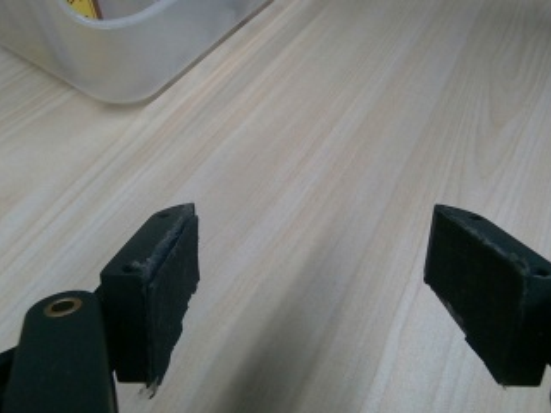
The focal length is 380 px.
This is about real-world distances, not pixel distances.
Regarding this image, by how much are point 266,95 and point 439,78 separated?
0.113m

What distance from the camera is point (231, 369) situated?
132mm

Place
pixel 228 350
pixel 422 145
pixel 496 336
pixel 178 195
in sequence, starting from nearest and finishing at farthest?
pixel 496 336
pixel 228 350
pixel 178 195
pixel 422 145

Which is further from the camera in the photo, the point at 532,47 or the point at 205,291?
the point at 532,47

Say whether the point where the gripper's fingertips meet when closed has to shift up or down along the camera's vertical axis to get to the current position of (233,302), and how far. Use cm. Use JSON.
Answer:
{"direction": "down", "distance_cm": 2.9}

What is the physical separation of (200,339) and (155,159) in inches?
3.30

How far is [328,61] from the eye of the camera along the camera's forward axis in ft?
0.735

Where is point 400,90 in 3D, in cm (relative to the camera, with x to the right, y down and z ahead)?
(7.4, -6.9, 22.0)

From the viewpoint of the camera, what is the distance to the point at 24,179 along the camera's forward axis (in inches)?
6.22

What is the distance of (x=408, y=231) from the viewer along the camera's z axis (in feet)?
0.563

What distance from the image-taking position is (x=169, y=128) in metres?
0.182

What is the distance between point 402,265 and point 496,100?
0.139m

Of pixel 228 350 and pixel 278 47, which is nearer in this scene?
pixel 228 350

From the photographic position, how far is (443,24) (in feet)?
0.860

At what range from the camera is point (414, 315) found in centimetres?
15.1

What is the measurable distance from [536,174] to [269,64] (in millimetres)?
160

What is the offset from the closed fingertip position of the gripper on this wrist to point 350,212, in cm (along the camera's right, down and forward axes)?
(2.3, -0.5, 5.9)

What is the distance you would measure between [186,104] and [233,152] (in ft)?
0.125

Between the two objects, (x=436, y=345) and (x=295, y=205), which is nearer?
(x=436, y=345)

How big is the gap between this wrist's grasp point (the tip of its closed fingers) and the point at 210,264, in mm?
55

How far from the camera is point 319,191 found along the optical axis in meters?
0.176

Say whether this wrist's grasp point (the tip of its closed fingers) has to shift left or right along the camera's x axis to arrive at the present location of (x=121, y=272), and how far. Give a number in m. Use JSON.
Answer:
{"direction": "left", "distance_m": 0.038}

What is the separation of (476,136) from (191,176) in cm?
15.8

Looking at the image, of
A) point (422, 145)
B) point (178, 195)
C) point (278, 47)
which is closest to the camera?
point (178, 195)

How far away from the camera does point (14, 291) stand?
0.445 feet

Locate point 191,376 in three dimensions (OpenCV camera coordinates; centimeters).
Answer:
(-2.9, 5.9, 13.0)

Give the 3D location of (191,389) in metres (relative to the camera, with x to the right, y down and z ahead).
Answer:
(-0.028, 0.063, 0.127)
